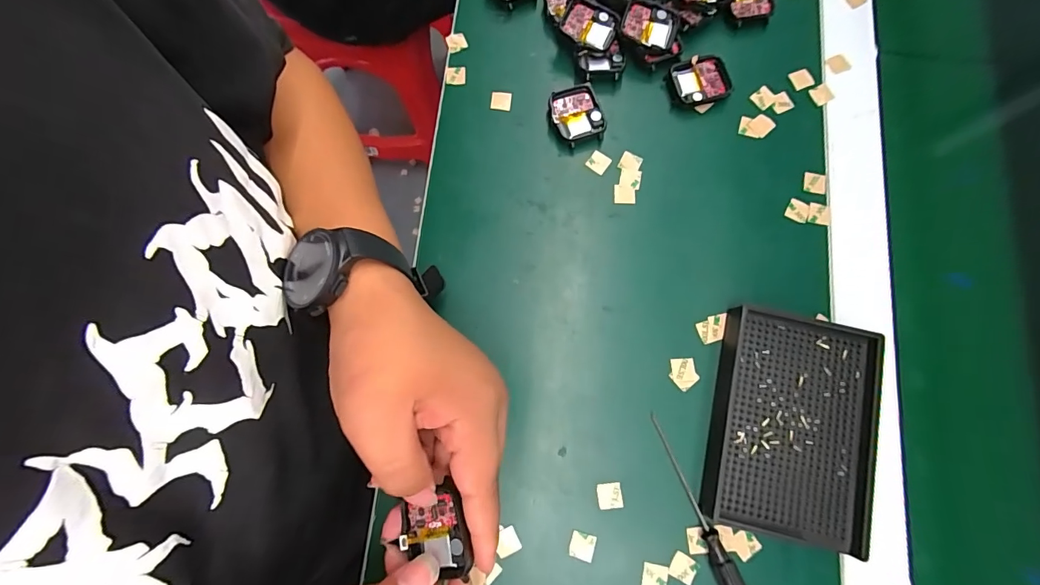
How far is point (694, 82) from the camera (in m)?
0.336
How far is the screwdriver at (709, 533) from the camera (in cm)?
27.4
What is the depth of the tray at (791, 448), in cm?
28.2
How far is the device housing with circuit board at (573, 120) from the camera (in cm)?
33.8
